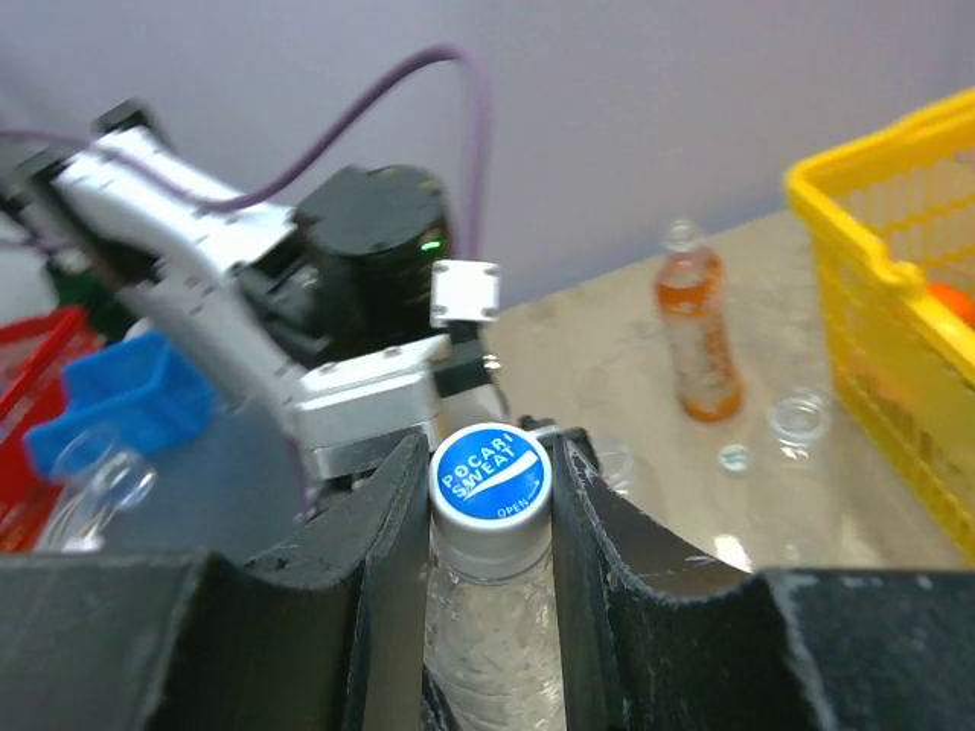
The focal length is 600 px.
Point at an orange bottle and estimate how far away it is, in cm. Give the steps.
Position in the image: (689, 282)
Edge pixels: (665, 325), (722, 316)
Span in the image = sqrt((722 - 665)^2 + (325 - 316)^2) = 58 px
Physical span: about 4.8 cm
Depth = focal length * physical span / span in the image = 600 * 4.8 / 58 = 49.7 cm
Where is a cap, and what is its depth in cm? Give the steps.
Position in the image: (492, 468)
Edge pixels: (490, 424), (490, 579)
Span in the image = 579 - 424 = 155 px
Physical span: about 3.5 cm
Depth = focal length * physical span / span in the image = 600 * 3.5 / 155 = 13.5 cm
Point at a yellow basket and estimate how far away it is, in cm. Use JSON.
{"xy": [885, 201], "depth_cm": 45.8}
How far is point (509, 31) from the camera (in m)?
0.638
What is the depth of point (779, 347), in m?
0.638
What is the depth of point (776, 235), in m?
0.758
